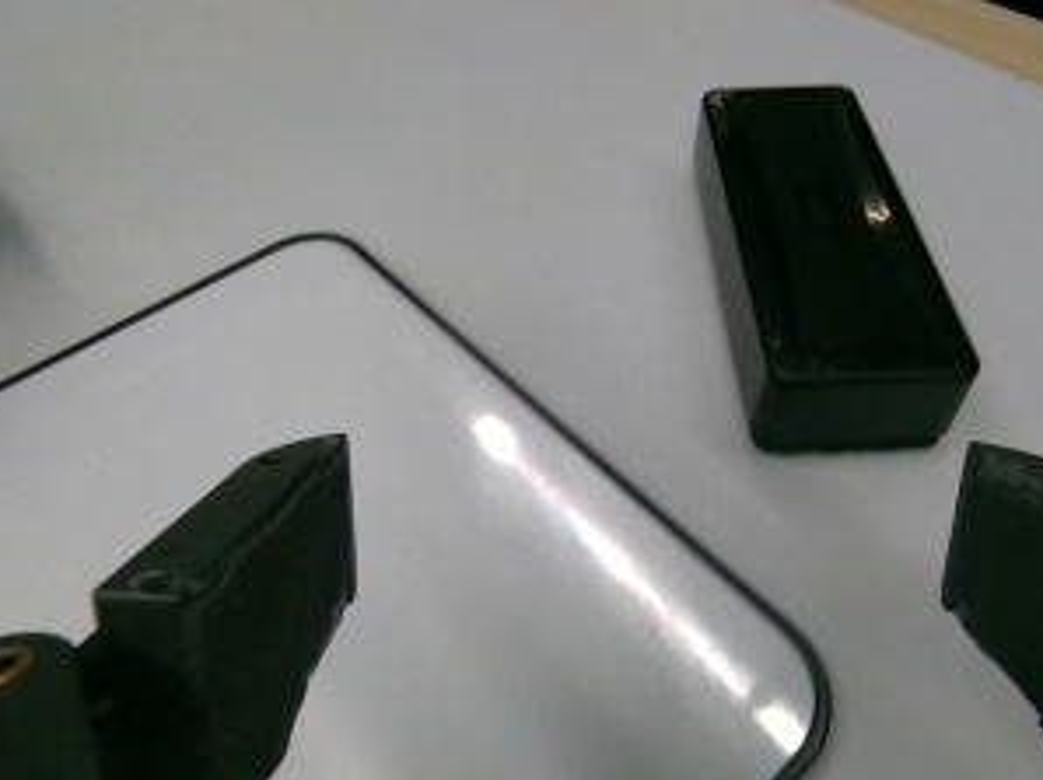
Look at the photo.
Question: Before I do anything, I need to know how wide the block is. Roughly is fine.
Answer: 5 cm

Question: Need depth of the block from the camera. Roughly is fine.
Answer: 19 cm

